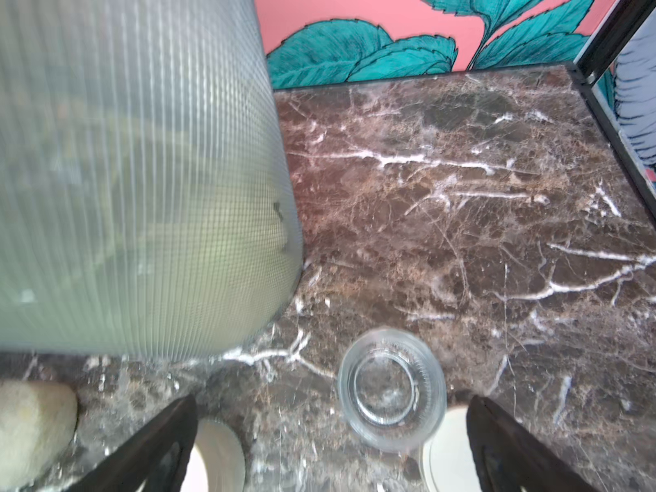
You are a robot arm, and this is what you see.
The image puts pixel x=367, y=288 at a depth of 29.9 cm.
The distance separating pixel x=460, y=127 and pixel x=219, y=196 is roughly 36.8 cm.
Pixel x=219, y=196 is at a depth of 13.2 cm.
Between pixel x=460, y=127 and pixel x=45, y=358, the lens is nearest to pixel x=45, y=358.
